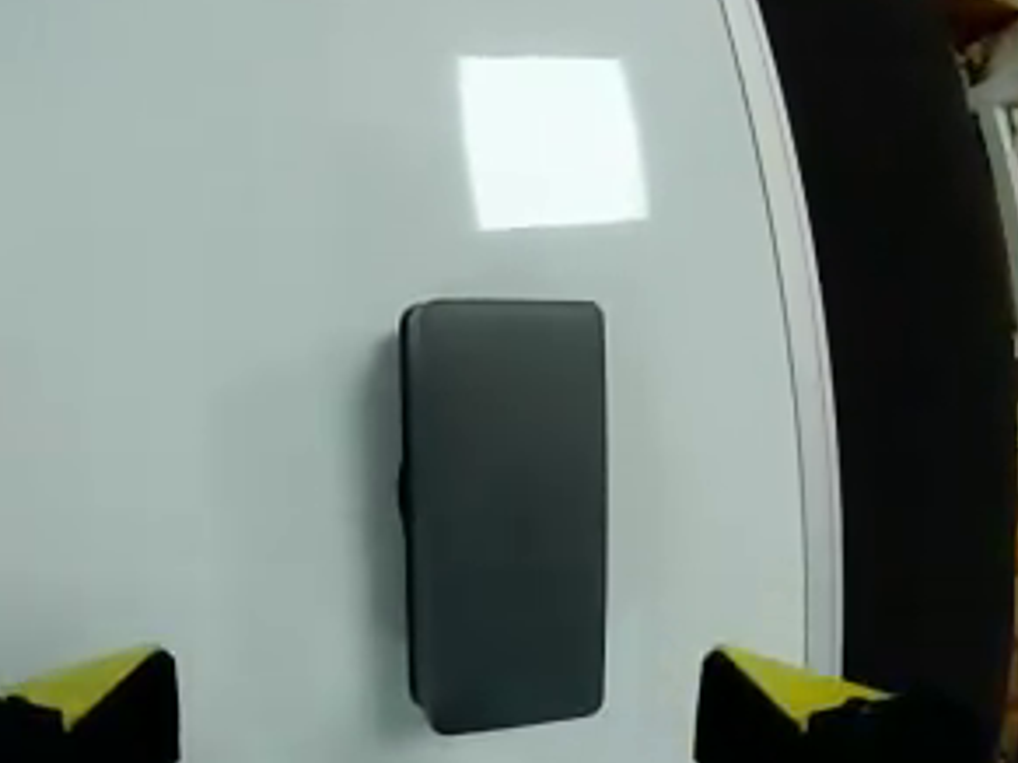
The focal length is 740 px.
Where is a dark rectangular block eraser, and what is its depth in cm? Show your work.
Location: (498, 376)
Endpoints: (404, 518), (606, 514)
Size in pixels = √((606 - 404)² + (518 - 514)²) = 202 px
Actual size ≈ 5.1 cm
Distance from the camera = focal length · actual size / size in pixels = 740 · 5.1 / 202 = 18.7 cm
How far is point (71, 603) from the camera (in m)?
0.196
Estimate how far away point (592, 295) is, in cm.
21.9
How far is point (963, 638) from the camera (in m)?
0.240
